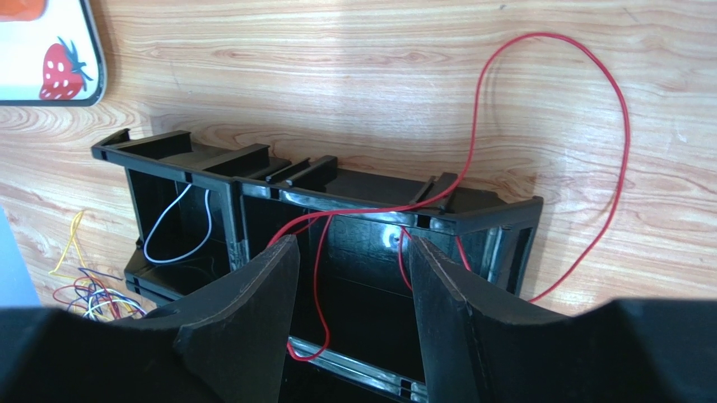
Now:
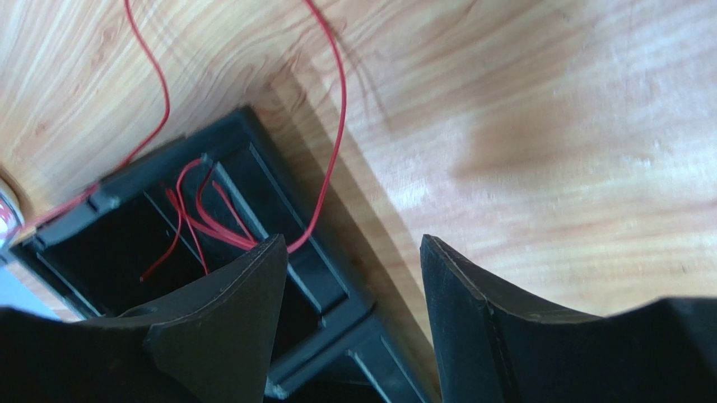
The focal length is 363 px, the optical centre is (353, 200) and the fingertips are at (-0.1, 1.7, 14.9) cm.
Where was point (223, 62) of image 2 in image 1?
[509, 143]
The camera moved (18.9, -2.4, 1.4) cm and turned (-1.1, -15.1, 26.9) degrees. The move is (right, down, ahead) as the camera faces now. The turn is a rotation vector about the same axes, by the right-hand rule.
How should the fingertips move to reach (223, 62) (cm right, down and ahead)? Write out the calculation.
Match in image 1: (509, 143)
Lens distortion: small
Corrected for the turn = (509, 143) rotated by (1.1, 15.1, -26.9) degrees = (582, 28)
Shift in x = 582 - 223 = 359 px
Pixels from centre = 582 - 353 = 229 px
Depth = (focal length · move right - pixels from centre · move ahead) / shift = (363 · 18.9 - 229 · 1.4) / 359 = (6860.7 - 320.6) / 359 = 6540.1 / 359 = 18.2 cm
Right of the camera = (x - centre x) · depth / focal length = (223 - 353) · 18.2 / 363 = -6.5 cm
Down from the camera = (y - centre y) · depth / focal length = (62 - 200) · 18.2 / 363 = -6.9 cm
From the fingertips = (right, down, depth) - fingertips = (-6.5, -6.9, 18.2) - (-0.1, 1.7, 14.9) = (-6.4, -8.6, 3.3) cm
Between the fingers? no
